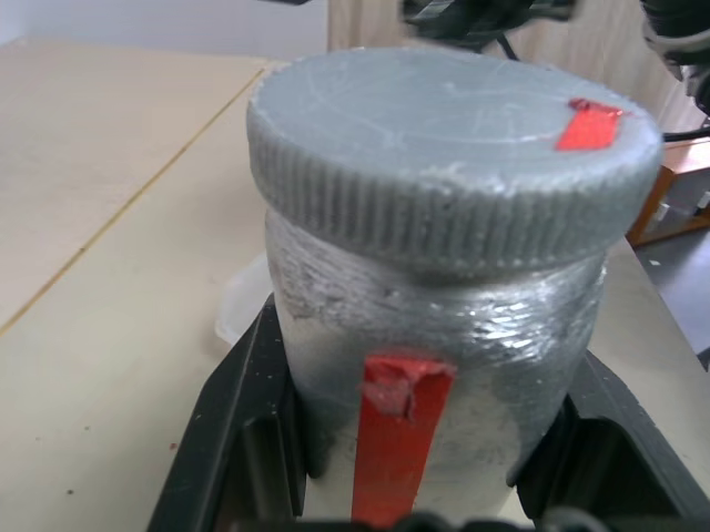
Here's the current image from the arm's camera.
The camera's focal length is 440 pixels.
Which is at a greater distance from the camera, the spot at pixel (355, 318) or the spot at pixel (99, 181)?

spot at pixel (99, 181)

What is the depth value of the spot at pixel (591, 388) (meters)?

0.065

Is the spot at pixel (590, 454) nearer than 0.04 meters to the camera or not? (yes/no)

no

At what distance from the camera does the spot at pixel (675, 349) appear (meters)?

0.242

